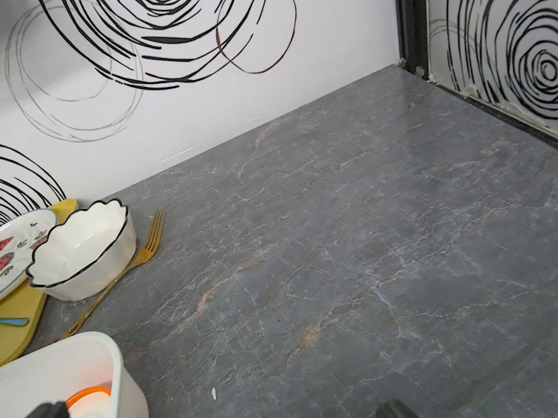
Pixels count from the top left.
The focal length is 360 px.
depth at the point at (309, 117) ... 54.2 centimeters
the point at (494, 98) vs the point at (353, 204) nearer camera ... The point at (353, 204)
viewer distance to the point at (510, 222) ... 31.4 centimeters
